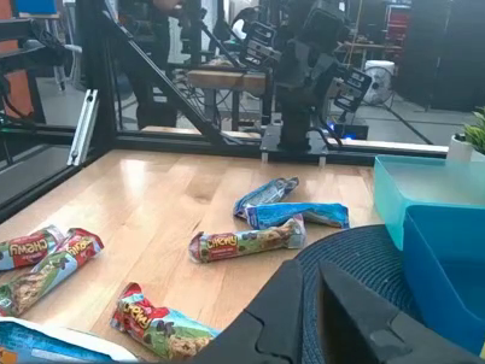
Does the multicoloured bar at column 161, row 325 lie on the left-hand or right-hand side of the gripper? left
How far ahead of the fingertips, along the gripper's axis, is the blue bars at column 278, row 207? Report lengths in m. 0.372
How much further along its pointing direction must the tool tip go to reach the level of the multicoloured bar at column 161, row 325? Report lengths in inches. 5.9
